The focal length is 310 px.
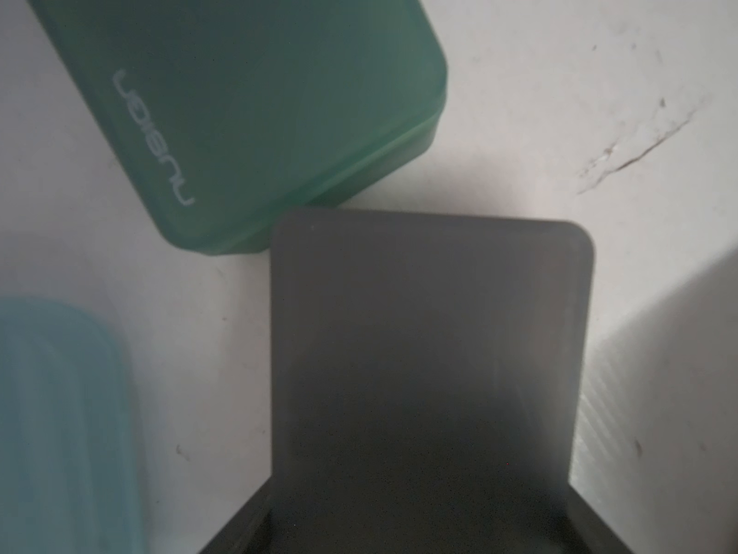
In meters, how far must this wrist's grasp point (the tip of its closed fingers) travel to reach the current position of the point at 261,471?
0.039

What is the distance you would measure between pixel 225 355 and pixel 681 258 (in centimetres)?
13.0

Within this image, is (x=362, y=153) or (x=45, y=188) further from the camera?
(x=45, y=188)

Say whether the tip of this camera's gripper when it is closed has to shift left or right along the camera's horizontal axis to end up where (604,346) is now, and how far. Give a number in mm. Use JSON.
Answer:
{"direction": "right", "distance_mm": 60}

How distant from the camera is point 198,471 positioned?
9.7cm

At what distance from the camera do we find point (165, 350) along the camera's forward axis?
95 millimetres

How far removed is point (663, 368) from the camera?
0.266 ft

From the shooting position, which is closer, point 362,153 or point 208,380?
point 362,153

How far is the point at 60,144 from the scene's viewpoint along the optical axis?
9.3 centimetres

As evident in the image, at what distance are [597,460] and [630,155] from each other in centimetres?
8.1

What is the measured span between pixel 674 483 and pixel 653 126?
9.5 cm

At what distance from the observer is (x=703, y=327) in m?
0.079

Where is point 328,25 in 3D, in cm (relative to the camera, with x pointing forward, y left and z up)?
(6.5, 0.8, 4.8)

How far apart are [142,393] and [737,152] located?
0.178 m

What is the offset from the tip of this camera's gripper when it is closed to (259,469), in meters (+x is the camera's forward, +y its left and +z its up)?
(0.002, 0.039, -0.002)

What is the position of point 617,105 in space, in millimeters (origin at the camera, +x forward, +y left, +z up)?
(79, -65, 42)

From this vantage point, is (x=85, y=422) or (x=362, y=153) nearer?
(x=362, y=153)

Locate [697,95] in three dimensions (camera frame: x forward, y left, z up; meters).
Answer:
(0.077, -0.085, 0.044)

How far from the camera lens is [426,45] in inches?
2.55

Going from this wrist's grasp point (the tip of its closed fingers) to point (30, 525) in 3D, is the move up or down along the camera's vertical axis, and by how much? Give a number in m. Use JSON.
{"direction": "down", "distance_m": 0.020}

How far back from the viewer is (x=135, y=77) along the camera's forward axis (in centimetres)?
6.6

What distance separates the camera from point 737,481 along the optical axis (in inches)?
3.20

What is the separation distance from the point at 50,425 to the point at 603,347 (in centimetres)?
16.6

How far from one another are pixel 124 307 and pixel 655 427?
157 mm

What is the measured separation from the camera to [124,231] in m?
0.093
